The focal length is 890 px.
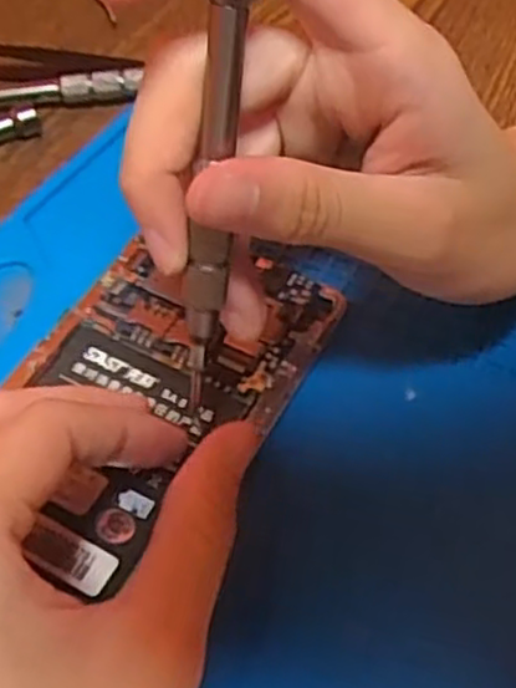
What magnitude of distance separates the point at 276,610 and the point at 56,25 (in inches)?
10.36

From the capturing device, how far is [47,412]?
0.625 feet

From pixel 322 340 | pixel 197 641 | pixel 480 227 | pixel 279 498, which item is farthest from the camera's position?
pixel 322 340

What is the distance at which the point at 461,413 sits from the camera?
251 mm

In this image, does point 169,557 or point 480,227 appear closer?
point 169,557

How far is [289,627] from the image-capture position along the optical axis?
0.216m

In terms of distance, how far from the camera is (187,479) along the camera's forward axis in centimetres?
19.5

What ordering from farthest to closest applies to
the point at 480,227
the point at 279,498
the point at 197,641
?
the point at 279,498 > the point at 480,227 > the point at 197,641

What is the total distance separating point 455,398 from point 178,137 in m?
0.116

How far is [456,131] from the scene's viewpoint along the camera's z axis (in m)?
0.193

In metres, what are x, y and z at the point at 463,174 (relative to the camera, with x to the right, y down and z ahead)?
(0.047, -0.039, 0.200)

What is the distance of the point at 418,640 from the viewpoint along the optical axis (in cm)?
21.6

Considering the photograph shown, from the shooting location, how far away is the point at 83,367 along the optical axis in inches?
10.07

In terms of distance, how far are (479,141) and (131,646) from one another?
127mm

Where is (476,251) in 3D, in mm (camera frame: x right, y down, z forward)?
(51, -22, 207)

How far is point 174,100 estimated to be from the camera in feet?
0.604

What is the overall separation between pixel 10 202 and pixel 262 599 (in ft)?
0.537

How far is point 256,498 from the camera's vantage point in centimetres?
22.9

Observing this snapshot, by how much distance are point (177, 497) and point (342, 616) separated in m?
0.056

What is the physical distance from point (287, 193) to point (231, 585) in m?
0.095

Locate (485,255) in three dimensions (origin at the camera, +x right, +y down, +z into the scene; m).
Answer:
(0.055, -0.021, 0.211)

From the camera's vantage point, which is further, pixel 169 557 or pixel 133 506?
pixel 133 506

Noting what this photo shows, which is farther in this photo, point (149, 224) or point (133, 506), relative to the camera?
point (133, 506)
